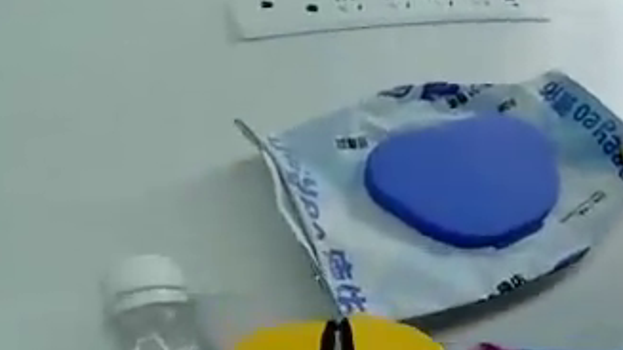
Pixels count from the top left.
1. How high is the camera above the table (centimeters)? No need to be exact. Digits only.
16
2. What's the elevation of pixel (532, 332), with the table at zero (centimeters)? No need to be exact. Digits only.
0
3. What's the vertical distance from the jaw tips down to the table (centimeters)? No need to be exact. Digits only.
3
